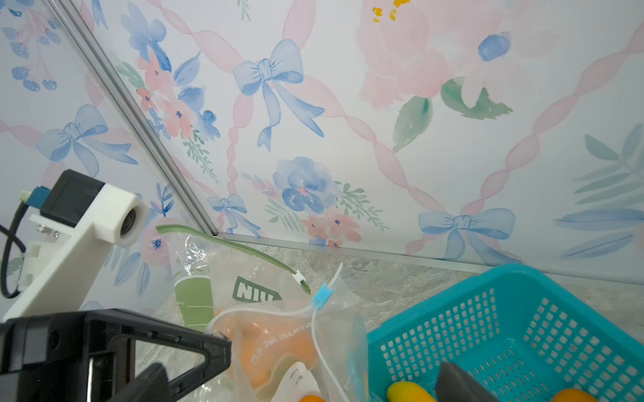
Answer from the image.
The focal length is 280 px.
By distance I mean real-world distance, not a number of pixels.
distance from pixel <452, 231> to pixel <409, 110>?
8.9 inches

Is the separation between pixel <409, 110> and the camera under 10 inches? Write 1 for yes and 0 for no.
0

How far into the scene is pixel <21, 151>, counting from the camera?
19.6 inches

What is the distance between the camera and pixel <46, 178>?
20.8 inches

